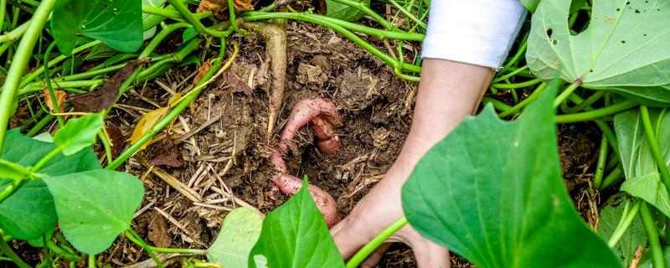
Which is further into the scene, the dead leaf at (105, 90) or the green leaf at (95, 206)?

The dead leaf

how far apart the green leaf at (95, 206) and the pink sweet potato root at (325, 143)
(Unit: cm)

34.3cm

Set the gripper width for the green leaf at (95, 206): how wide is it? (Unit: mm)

78mm

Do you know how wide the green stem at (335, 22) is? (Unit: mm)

6mm

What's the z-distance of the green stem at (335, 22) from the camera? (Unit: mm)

991mm

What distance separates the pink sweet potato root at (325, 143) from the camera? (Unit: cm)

102.0cm

